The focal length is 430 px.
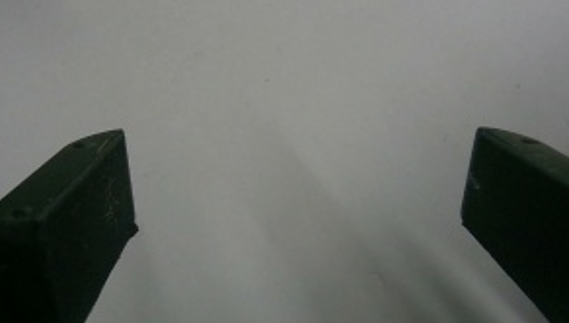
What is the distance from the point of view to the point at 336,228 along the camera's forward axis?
0.14m

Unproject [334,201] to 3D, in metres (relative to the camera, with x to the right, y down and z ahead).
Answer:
(0.017, 0.014, 0.144)

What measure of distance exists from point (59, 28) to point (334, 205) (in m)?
0.17

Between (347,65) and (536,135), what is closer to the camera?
(536,135)

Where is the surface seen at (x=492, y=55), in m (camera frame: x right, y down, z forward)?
(0.078, -0.040, 0.161)

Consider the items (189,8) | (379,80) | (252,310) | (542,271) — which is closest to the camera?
(542,271)

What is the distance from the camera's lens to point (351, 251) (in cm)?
13.5

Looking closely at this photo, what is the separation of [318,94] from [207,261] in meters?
0.08

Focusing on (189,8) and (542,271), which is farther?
(189,8)

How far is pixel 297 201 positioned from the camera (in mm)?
147

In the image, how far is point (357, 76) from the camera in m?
0.17

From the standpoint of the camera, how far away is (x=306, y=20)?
186 millimetres

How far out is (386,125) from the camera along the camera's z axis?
0.508 feet

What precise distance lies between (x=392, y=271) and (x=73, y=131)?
0.14 meters

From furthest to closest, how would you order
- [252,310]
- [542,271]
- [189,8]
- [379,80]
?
[189,8]
[379,80]
[252,310]
[542,271]

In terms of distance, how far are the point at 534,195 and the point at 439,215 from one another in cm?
5.8

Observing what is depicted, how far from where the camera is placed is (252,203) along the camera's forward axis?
0.15 metres

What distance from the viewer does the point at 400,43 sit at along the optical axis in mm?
171

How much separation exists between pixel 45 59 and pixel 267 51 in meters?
0.11

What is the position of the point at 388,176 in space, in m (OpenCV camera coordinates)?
(0.035, 0.005, 0.145)

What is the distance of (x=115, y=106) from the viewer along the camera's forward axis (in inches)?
7.16

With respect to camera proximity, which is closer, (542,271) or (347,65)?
(542,271)
